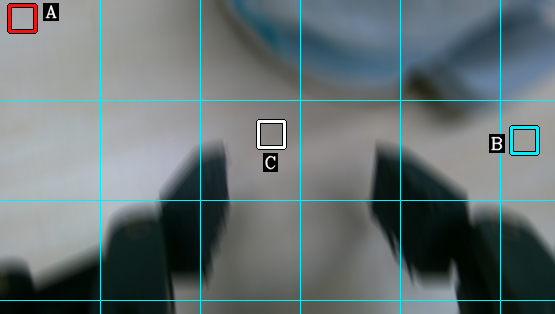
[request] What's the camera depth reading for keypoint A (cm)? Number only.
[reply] 16.2
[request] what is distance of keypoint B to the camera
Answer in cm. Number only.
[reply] 14.0
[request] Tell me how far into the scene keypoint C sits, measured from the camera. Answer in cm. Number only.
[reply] 13.6
